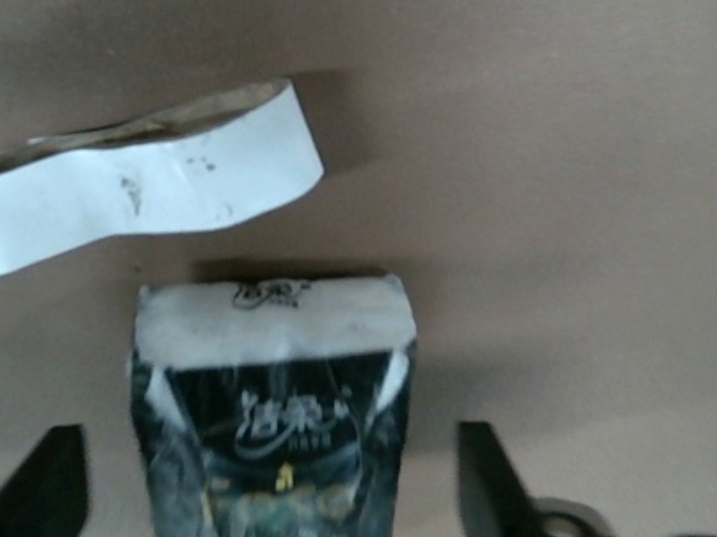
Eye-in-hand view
Someone behind the camera is looking at the black wrapper. Which way should they turn their head to see the curled white strip, right or left? -> left
From the camera's view, the black wrapper is not on which side of the curled white strip: left or right? -> left
